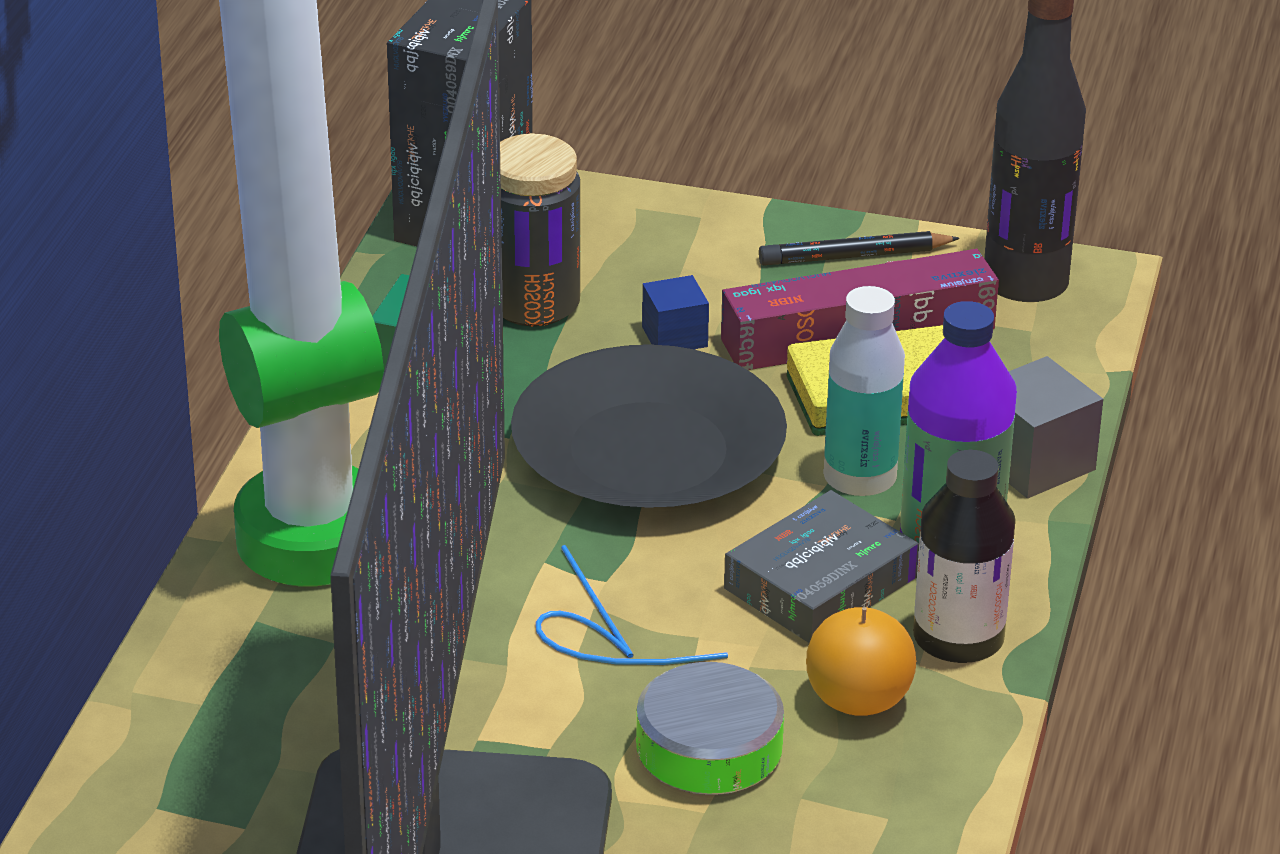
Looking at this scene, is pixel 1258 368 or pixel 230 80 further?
pixel 1258 368

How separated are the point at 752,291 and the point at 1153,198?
5.315 feet

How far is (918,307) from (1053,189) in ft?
0.399

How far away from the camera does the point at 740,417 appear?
2.292 meters

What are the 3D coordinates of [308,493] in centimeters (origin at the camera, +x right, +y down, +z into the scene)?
(-20.2, 4.1, 214.0)

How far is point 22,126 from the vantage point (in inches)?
93.26

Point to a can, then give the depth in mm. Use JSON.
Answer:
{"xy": [709, 728], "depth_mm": 2007}

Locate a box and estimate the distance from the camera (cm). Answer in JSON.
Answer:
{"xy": [822, 296], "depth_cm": 235.1}

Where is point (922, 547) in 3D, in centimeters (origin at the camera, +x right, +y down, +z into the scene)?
(16.8, 7.2, 208.4)

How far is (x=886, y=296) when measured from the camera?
2.185 meters

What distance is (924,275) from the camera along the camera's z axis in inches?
93.43

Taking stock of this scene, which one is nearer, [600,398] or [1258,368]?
[600,398]

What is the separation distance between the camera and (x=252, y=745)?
6.704 ft

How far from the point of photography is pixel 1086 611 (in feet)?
10.840

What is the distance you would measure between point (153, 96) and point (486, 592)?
62.5 centimetres

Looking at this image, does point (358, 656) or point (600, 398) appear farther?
point (600, 398)

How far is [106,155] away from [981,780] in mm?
868

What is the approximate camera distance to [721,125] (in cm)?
400.6

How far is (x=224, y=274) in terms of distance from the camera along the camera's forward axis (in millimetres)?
3749
